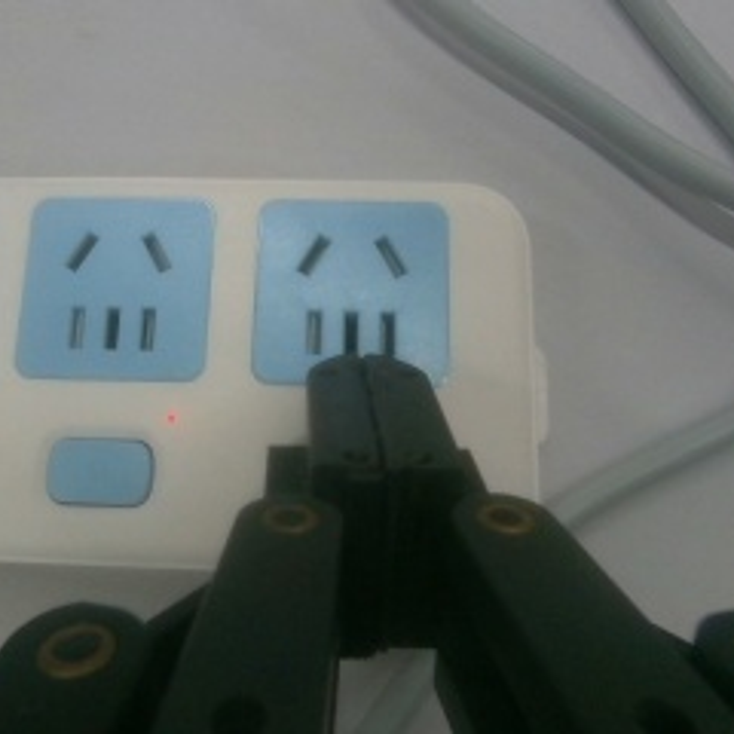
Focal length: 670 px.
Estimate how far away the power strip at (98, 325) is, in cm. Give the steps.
True size ≈ 6.9 cm
Edges: (97, 563), (100, 181)
Apparent size = √((100 - 97)² + (563 - 181)²) = 382 px
Distance = focal length × true size / apparent size = 670 × 6.9 / 382 = 12.1 cm
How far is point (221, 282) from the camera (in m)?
0.119
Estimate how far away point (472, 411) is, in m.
0.113
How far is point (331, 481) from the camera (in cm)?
7.6
